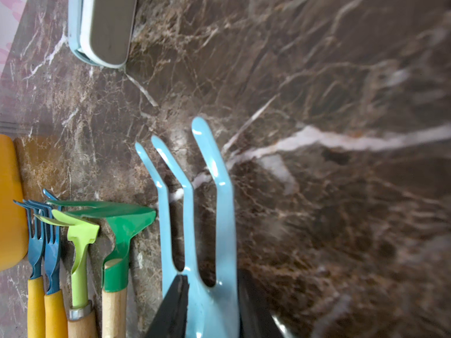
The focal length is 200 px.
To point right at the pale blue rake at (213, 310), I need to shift 2 mm to the left and 6 mm down.
